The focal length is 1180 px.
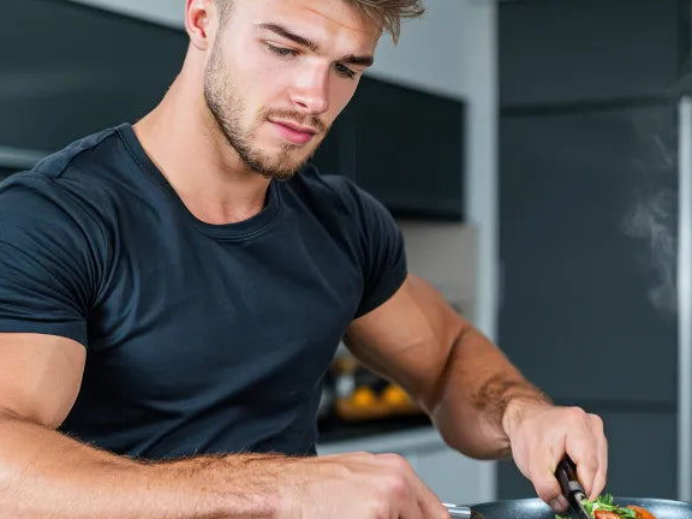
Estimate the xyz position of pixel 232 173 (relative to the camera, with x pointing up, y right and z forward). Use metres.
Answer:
(0.11, -0.14, 1.48)

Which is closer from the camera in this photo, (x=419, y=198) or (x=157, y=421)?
(x=157, y=421)

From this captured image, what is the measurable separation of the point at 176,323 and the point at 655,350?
127 inches

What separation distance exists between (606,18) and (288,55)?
3308 mm

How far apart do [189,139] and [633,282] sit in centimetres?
319

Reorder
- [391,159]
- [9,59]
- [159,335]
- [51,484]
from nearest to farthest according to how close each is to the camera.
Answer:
[51,484] → [159,335] → [9,59] → [391,159]

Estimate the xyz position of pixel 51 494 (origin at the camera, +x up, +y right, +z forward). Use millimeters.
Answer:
(-208, -259, 1060)

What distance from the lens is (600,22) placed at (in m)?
4.45

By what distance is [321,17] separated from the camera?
1360 millimetres

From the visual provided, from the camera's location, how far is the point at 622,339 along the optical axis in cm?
438

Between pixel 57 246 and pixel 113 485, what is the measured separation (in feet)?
1.03

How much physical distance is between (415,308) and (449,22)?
3025mm

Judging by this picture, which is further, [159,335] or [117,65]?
[117,65]

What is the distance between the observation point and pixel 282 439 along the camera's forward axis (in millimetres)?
1517

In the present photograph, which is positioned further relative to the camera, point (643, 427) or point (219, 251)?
point (643, 427)

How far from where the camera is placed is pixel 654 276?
432cm

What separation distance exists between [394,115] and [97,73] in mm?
1369

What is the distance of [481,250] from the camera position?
188 inches

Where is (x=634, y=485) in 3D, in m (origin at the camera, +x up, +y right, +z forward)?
(-0.85, 1.09, 4.35)

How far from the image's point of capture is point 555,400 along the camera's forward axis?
4506mm

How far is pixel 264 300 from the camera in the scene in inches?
58.4

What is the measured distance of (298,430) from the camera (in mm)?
1554

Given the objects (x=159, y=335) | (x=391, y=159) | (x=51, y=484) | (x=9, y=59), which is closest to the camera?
(x=51, y=484)
